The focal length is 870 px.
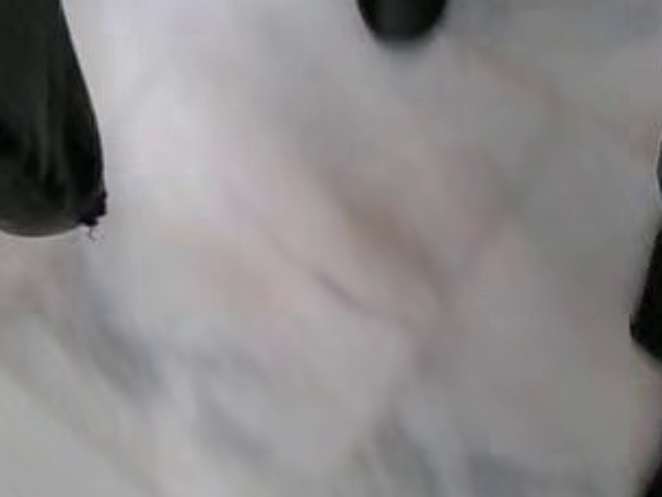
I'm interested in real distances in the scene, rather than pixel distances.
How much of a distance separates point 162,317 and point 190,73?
18.1cm

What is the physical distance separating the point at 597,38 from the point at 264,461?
398 millimetres

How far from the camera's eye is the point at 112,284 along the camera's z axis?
66.1 cm

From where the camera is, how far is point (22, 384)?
672 millimetres

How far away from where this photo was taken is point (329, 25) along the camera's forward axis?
63.2 cm

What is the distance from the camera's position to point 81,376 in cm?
67.0

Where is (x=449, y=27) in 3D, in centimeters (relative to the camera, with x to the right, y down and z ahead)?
(8.4, -15.7, 63.0)

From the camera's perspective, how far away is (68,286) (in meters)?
0.662

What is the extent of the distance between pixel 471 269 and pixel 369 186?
98 millimetres

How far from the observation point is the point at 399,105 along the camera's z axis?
63.8 centimetres

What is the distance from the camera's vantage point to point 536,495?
26.53 inches

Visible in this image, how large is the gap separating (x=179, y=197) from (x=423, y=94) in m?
0.193

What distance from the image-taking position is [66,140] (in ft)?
0.290

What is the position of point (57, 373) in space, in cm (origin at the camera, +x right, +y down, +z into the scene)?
(-20.8, 9.5, 67.0)

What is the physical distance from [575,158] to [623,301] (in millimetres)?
114

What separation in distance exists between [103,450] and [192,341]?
0.368 feet

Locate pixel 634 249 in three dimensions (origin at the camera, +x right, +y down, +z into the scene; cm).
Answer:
(22.4, 0.0, 64.5)

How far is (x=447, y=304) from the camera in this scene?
25.83 inches
